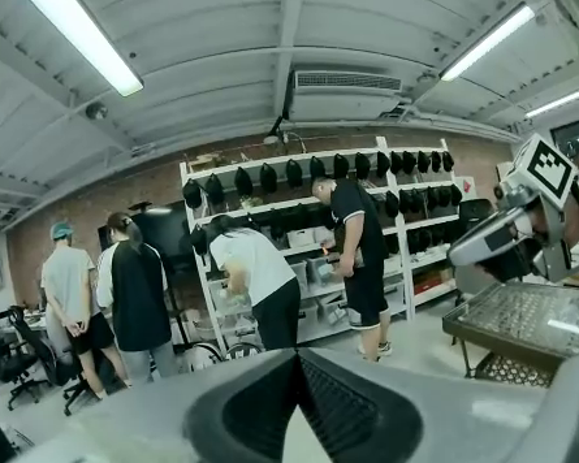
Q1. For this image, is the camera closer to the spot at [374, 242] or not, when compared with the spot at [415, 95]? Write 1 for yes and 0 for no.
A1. 1

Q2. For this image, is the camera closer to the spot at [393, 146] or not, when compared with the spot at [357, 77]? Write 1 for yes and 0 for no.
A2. 0

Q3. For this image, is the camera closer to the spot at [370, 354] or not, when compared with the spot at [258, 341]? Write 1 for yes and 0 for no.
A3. 1

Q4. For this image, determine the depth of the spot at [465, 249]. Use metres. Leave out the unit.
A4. 0.19

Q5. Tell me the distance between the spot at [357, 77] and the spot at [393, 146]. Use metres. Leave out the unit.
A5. 1.18

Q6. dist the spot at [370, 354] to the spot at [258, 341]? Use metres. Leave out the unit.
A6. 0.89

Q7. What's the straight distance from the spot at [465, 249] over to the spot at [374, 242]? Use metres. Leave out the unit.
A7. 1.08

